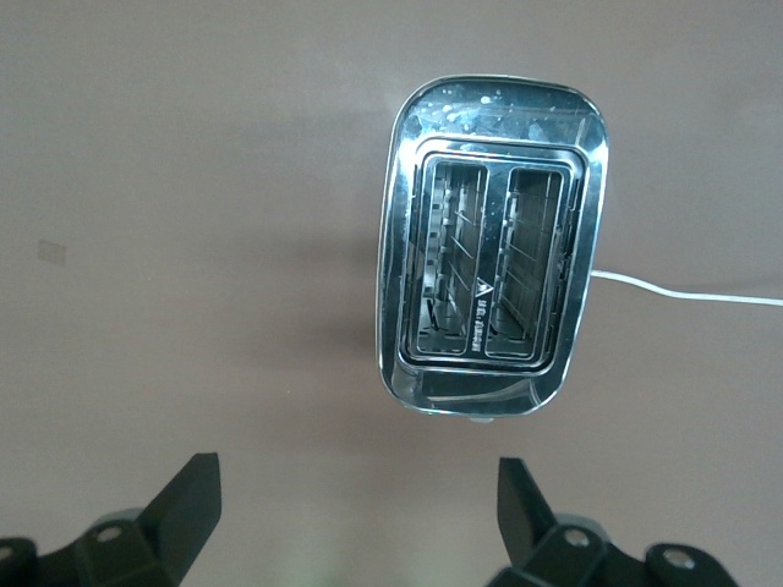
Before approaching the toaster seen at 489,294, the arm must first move 8 cm right and 4 cm up.
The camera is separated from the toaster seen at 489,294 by 35 cm.
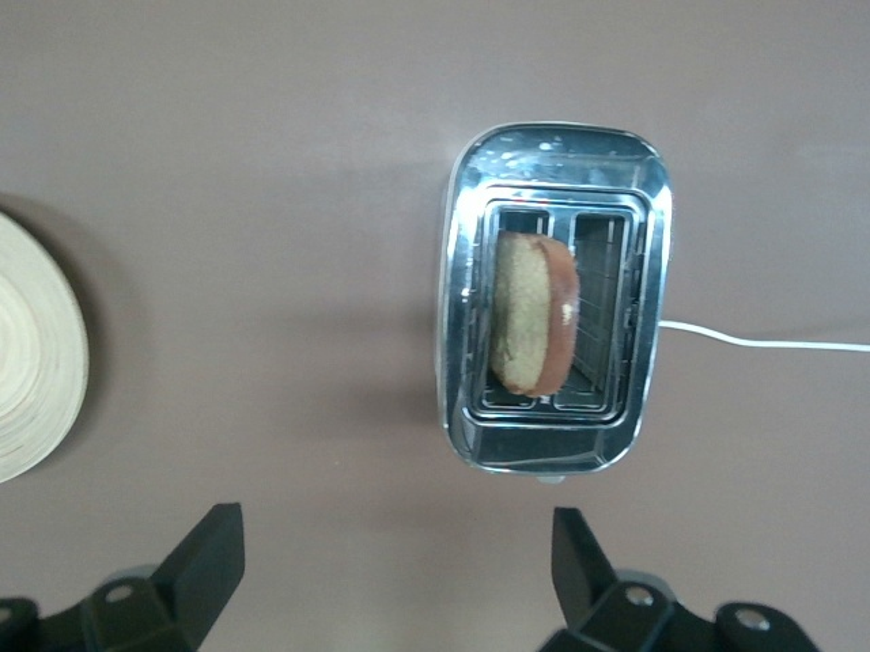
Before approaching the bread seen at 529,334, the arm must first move 7 cm right and 3 cm up.
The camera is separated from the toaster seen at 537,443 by 38 cm.
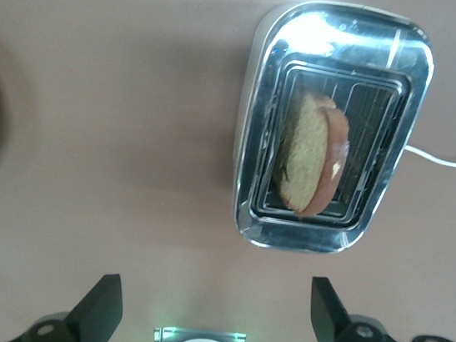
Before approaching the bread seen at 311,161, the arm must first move 7 cm right and 5 cm up.
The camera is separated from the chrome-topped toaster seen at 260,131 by 30 cm.
